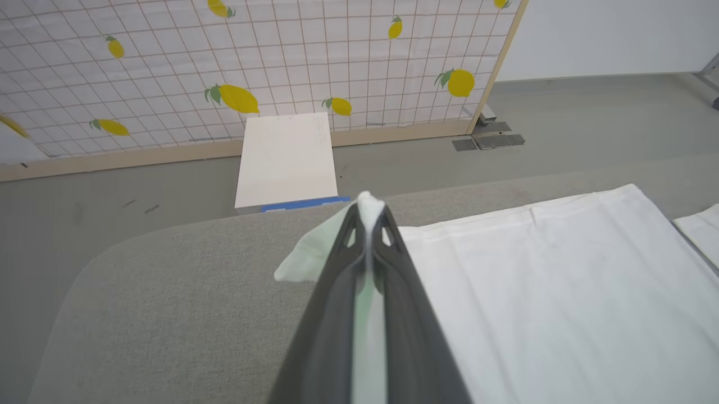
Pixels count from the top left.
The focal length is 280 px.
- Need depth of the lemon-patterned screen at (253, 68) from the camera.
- 64 cm
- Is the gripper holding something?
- Yes, a piece of thin, pale fabric is pinched between its jaws.
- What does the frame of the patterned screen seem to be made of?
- It seems to be made of light-coloured wood.
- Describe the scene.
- A dark gripper holds a pale cloth above a grey surface, with white fabric spread out on the right. Behind it is a grey floor with a screen decorated with a grid and yellow lemons. A white rectangular object stands in front of the screen.
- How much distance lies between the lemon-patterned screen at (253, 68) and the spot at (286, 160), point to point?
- 23 cm
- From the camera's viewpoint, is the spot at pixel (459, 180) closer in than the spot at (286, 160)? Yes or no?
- no
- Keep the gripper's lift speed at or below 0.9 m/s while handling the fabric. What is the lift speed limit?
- 0.9 m/s
